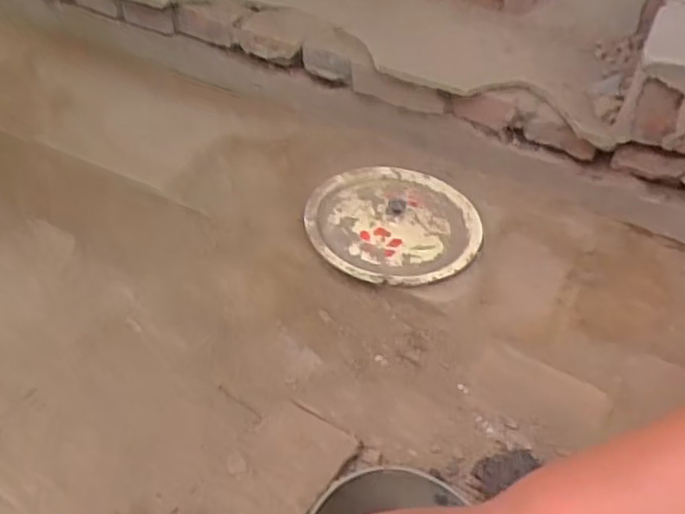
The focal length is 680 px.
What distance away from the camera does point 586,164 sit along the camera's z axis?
1.077 metres

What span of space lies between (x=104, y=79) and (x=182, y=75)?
14.7cm

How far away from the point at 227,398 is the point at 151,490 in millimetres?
145

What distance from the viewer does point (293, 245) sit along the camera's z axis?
1012mm

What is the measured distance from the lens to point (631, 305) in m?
0.997

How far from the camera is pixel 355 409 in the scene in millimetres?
837

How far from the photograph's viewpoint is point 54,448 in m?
0.773

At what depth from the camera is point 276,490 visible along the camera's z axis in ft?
2.421

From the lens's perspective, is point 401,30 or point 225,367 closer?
point 225,367

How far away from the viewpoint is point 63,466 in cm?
75.7

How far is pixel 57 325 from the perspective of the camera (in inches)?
35.43

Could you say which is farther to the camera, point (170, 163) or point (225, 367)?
point (170, 163)

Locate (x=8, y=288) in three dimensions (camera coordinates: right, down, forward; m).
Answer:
(-0.476, 0.045, 0.974)

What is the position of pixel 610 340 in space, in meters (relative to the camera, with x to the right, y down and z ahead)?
(0.372, 0.116, 0.948)

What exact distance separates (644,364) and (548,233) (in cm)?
26.6

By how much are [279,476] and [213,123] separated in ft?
2.320

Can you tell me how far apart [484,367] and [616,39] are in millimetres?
699

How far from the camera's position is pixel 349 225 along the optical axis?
1.030 meters

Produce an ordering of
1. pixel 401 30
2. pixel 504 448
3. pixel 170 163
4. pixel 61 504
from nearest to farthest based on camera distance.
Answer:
1. pixel 61 504
2. pixel 504 448
3. pixel 170 163
4. pixel 401 30

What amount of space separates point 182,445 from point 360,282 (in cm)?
32.9

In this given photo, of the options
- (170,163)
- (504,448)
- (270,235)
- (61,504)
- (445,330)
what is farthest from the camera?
(170,163)

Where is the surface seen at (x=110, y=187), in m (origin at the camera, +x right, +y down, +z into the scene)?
(-0.377, -0.113, 1.111)

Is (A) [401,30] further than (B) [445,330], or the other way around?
(A) [401,30]
